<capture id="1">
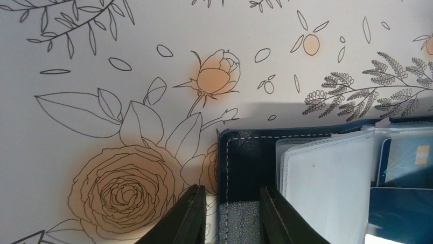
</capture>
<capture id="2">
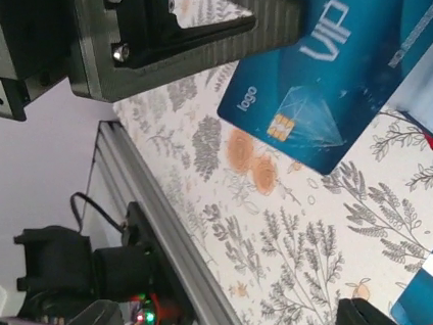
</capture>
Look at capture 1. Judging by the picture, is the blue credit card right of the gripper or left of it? right
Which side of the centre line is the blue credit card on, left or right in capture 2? right
